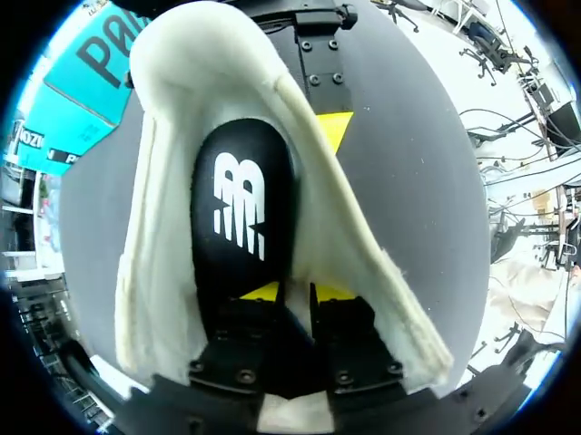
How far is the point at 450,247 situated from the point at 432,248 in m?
0.03

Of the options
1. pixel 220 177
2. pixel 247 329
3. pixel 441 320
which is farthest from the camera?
pixel 441 320

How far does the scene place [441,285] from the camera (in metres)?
0.13

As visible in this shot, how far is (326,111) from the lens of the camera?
0.274 ft

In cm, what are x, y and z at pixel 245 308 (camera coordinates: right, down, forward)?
(-2.2, 4.4, 7.8)

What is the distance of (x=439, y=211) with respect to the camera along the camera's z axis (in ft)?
0.44

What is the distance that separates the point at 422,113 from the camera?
5.58 inches

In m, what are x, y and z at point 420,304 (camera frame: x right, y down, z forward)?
(0.113, 0.082, 0.129)

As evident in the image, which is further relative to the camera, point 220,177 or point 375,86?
point 375,86

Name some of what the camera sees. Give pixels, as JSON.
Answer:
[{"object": "black insole", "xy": [241, 208]}]

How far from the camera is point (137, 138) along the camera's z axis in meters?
0.14

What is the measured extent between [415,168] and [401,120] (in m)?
0.05

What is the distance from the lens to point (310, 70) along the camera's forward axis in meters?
0.08

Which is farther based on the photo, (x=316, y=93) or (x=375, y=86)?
(x=375, y=86)

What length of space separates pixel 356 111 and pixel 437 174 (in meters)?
0.09

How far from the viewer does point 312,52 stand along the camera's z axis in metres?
0.07

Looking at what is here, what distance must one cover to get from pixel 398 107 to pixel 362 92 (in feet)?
0.12

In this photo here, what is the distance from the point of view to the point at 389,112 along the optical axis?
0.465 feet
